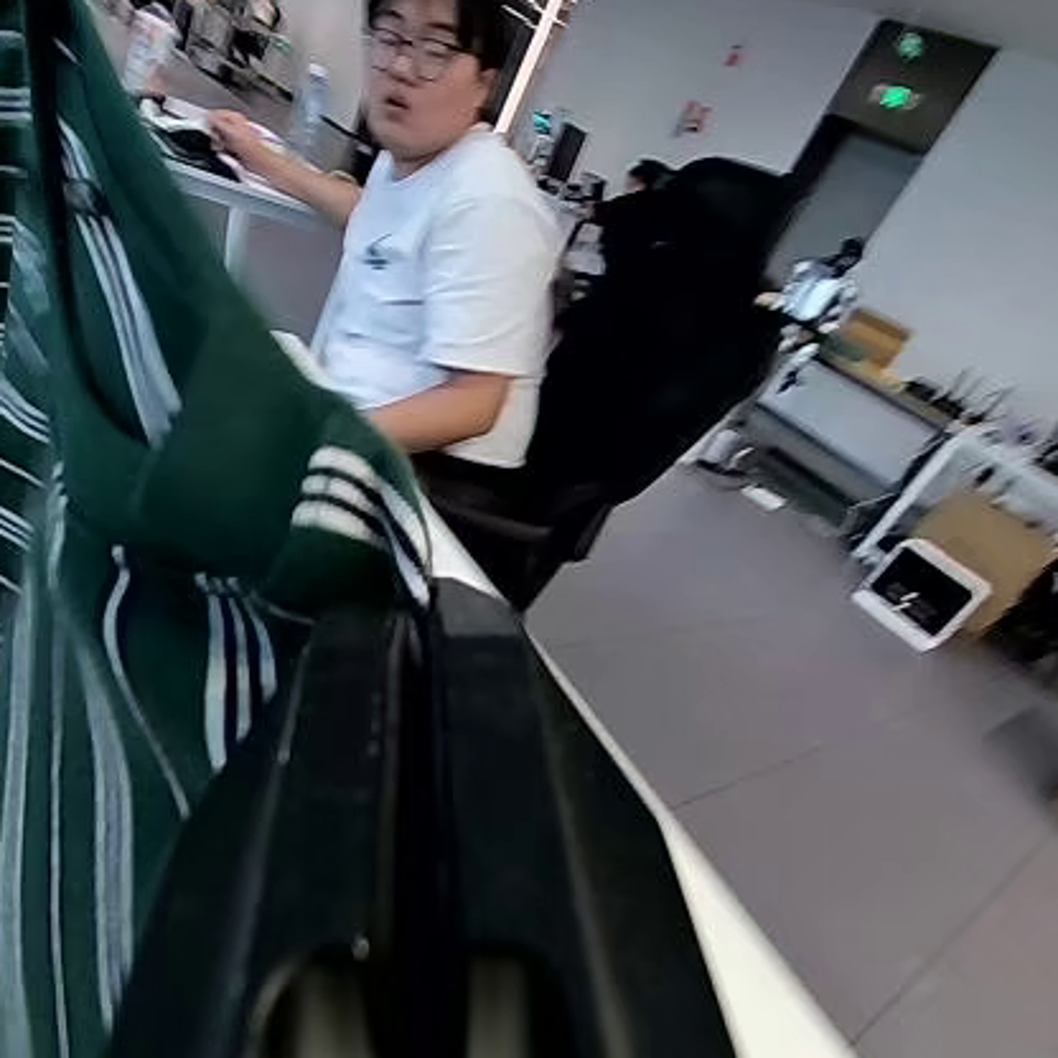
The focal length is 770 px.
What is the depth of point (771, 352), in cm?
100.1
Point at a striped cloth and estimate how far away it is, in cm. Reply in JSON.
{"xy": [161, 504], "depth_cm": 10.2}
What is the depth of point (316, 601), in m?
0.089
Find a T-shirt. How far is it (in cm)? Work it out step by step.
Location: (448, 258)
Opposite edges: (421, 391), (494, 136)
Size in pixels = sqrt((494 - 421)**2 + (391 - 136)**2) = 265 px
Actual size ~ 32.8 cm
Distance = focal length * actual size / size in pixels = 770 * 32.8 / 265 = 95.3 cm
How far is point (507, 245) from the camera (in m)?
0.935
